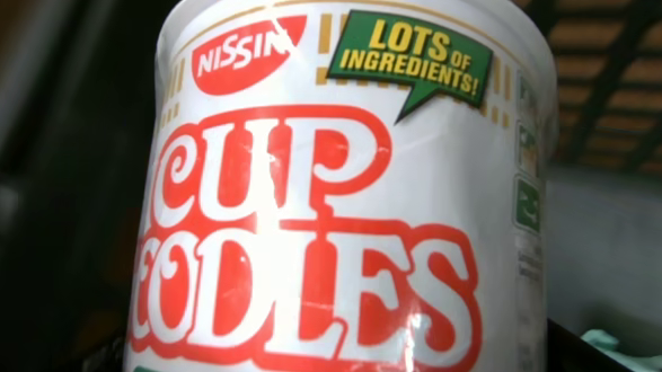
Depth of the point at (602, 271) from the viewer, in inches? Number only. 9
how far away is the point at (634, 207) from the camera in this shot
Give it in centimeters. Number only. 23
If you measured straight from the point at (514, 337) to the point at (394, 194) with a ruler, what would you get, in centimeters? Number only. 3
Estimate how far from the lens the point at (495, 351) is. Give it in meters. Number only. 0.06
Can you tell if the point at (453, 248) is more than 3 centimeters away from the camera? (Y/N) Y
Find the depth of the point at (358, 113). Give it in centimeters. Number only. 6
